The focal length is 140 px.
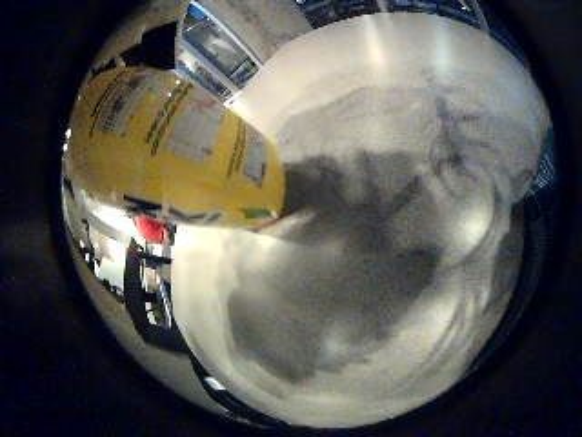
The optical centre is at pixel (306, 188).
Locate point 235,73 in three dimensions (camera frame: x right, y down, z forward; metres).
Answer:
(-1.452, -2.148, 1.983)

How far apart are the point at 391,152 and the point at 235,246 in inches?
5.30

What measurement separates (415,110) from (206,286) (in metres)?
0.249

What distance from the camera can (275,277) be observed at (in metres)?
0.073

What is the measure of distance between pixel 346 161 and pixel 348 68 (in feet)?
0.407

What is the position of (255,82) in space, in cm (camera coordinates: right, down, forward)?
(-12.7, -23.6, 26.1)

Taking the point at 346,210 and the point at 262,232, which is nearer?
the point at 346,210

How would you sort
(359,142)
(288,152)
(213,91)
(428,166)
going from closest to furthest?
(428,166) → (359,142) → (288,152) → (213,91)

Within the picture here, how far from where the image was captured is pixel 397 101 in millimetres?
78

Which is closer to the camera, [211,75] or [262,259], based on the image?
[262,259]

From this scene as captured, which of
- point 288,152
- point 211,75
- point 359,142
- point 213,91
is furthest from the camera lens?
point 213,91

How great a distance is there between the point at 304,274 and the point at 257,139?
80 millimetres

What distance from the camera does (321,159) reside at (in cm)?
9.1

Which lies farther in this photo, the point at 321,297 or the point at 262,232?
the point at 262,232

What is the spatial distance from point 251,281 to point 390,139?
0.431 feet

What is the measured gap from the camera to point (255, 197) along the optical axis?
0.230ft

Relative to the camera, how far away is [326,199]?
7.8 cm

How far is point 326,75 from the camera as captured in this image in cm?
13.3

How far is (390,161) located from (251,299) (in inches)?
5.04

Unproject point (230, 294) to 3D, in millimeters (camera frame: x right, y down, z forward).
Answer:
(-68, 94, 84)

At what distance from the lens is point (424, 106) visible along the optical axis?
0.216ft

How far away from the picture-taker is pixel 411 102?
2.82 inches

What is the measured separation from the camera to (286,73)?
19.4 centimetres
